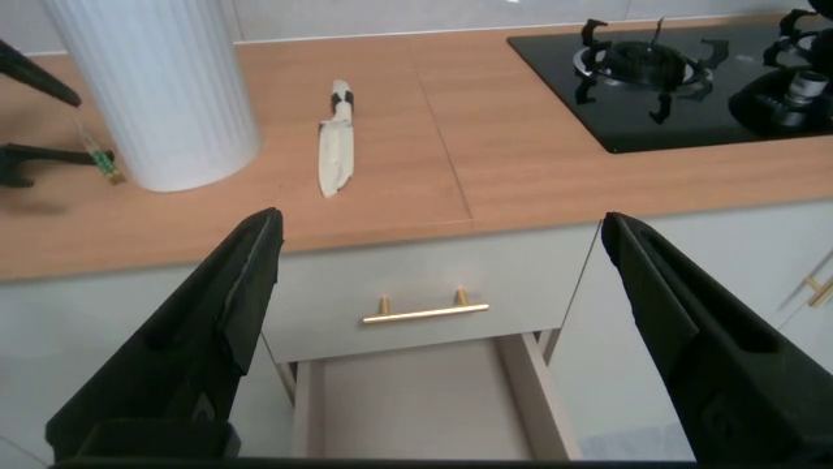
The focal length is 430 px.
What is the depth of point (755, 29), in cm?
70.0
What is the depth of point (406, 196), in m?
0.382
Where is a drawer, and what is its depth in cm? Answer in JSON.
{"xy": [449, 401], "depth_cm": 58.4}
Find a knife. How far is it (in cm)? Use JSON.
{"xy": [336, 128], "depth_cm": 45.7}
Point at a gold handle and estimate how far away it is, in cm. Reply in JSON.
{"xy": [464, 306], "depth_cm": 42.5}
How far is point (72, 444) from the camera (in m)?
0.061
